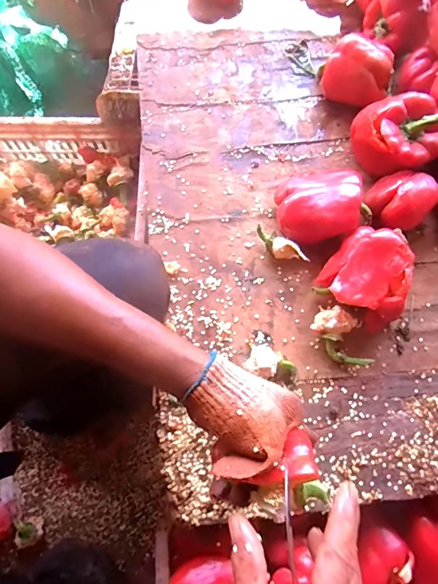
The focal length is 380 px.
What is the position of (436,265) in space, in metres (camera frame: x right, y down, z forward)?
(0.298, -0.036, 0.522)

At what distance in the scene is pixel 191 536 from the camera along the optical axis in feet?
1.594

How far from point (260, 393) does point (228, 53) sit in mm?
578

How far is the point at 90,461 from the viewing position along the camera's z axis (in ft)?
2.512

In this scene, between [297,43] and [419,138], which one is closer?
[419,138]

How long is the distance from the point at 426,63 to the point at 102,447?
2.884 ft

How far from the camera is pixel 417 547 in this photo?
0.463m

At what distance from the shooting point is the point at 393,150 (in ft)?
1.571

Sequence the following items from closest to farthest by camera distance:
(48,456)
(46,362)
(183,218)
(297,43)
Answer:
(46,362) < (183,218) < (297,43) < (48,456)

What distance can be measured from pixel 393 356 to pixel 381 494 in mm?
163

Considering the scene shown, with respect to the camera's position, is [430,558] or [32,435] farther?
[32,435]

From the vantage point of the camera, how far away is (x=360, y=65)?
537mm

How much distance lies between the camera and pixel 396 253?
1.439 feet

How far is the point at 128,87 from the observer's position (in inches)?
25.09

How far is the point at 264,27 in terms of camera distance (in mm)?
662

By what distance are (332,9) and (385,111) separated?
0.338m

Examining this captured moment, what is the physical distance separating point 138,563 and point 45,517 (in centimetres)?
20.1

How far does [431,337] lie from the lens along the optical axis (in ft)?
1.619

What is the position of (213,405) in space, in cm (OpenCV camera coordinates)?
(-0.4, 9.1, 30.4)

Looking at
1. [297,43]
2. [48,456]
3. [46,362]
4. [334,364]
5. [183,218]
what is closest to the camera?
[46,362]

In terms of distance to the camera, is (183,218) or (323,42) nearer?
(183,218)

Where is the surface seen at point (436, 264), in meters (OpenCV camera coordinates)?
(0.299, -0.038, 0.523)

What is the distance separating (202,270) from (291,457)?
0.922ft
